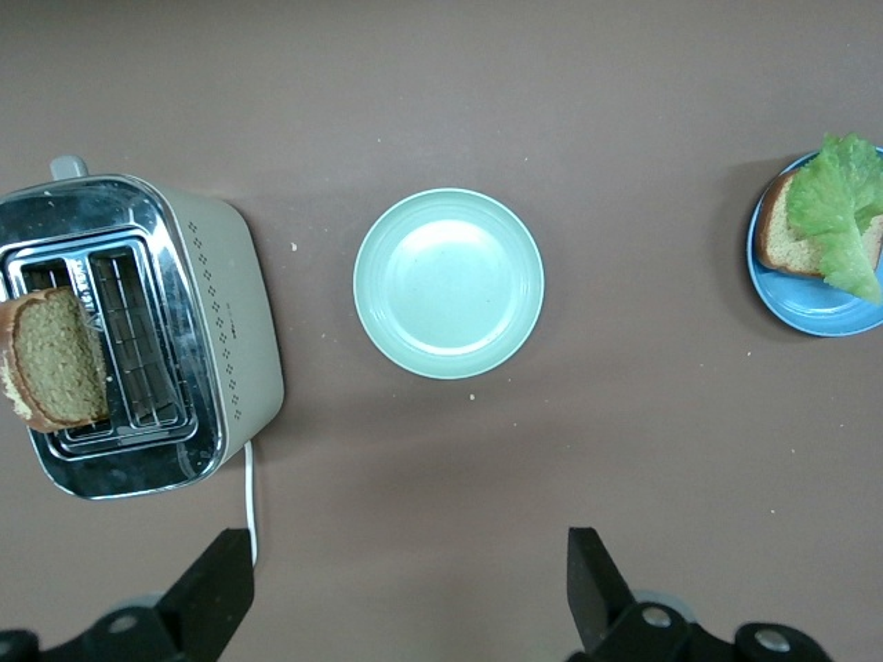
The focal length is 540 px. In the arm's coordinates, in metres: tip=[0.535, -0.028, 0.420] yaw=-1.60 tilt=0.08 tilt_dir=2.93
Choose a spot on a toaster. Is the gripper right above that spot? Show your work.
Toaster: pixel (157, 261)
Where the gripper would land: (441, 329)
Offset right in the image ≈ -0.207 m
Offset up in the image ≈ 0.083 m
Image right, in the arm's axes = (cos(yaw), sin(yaw)) = (cos(-1.60), sin(-1.60)) = (-0.029, -1.000)
Image up, in the arm's axes = (-sin(yaw), cos(yaw)) = (1.000, -0.029)
Move = offset right * image right + offset up * image up = -0.207 * (-0.029, -1.000) + 0.083 * (1.000, -0.029) = (0.089, 0.205) m
Goal = tip + move = (0.535, -0.028) + (0.089, 0.205) = (0.624, 0.177) m
Length of the move = sqrt(0.089^2 + 0.205^2) = 0.223 m
Lined up (within 0.02 m)? 0.223 >= 0.02, so no
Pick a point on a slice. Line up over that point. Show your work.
Slice: pixel (53, 385)
Where the gripper would land: (441, 329)
Offset right in the image ≈ -0.279 m
Offset up in the image ≈ -0.004 m
Image right, in the arm's axes = (cos(yaw), sin(yaw)) = (cos(-1.60), sin(-1.60)) = (-0.029, -1.000)
Image up, in the arm's axes = (-sin(yaw), cos(yaw)) = (1.000, -0.029)
Move = offset right * image right + offset up * image up = -0.279 * (-0.029, -1.000) + (-0.004) * (1.000, -0.029) = (0.004, 0.279) m
Goal = tip + move = (0.535, -0.028) + (0.004, 0.279) = (0.539, 0.251) m
Length of the move = sqrt(0.004^2 + 0.279^2) = 0.279 m
Lined up before the move (within 0.02 m)? 0.279 >= 0.02, so no
